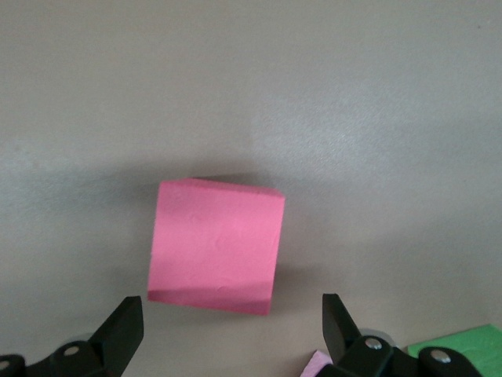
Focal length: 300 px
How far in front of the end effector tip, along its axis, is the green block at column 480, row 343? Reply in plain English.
The green block at column 480, row 343 lies ahead of the gripper tips, along the gripper axis, by 2.6 cm.
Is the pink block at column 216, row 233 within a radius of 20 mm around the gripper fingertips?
Nope.
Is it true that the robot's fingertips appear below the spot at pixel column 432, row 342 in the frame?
Nope.
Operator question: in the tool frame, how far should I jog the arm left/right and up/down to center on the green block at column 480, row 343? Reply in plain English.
In the tool frame, pointing the fingers straight at the green block at column 480, row 343 calls for a shift of 15.9 cm to the right and 4.4 cm down.
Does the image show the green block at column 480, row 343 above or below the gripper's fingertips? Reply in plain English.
In the image, the green block at column 480, row 343 is below the gripper's fingertips.
